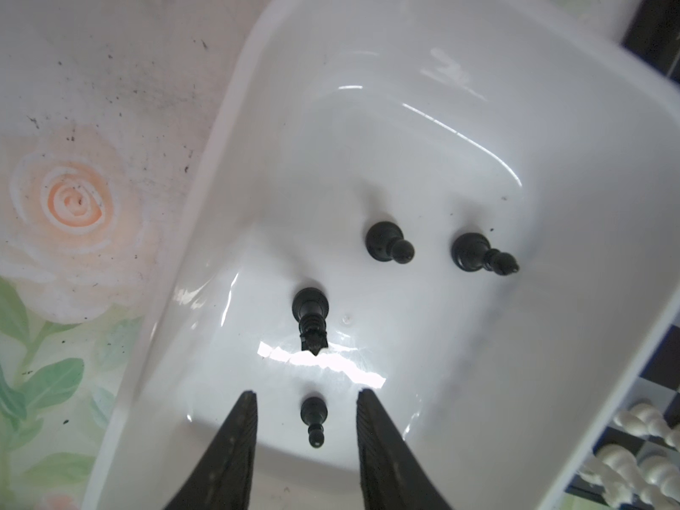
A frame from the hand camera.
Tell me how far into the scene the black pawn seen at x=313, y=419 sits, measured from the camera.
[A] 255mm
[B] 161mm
B

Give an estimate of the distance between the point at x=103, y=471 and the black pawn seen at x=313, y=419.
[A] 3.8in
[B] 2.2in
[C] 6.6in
A

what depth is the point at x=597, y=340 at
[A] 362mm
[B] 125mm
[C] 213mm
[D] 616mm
B

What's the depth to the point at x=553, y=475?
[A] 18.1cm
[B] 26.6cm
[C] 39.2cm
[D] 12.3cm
D

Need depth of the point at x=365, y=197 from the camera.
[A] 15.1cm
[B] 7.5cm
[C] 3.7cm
A

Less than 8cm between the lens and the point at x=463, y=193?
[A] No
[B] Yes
A

